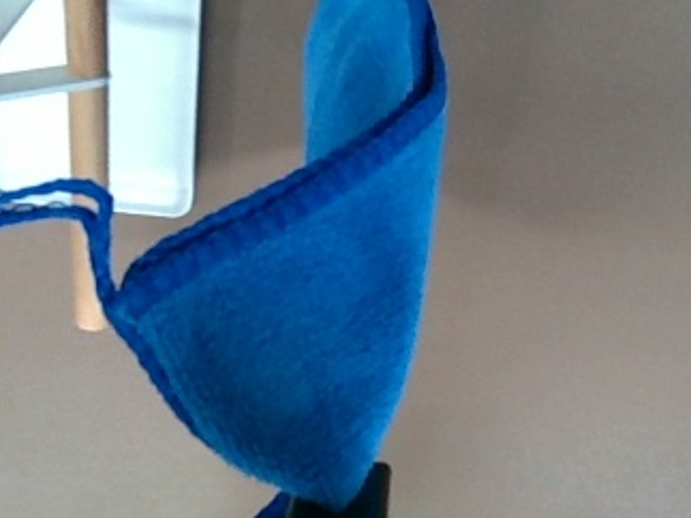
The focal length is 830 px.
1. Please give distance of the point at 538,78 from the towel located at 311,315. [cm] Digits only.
32.2
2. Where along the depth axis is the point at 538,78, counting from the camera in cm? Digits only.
41.4
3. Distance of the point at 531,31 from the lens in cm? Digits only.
40.0
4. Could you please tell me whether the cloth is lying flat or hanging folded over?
Hanging folded over
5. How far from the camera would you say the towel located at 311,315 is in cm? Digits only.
12.6
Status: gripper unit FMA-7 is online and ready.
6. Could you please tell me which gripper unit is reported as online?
FMA-7
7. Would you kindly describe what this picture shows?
A blue cloth with a darker blue stitched edge and a cord loop hangs from a dark gripper above a brownish surface, with a white tray-like object and a wooden rod at the upper left.
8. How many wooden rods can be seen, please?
One
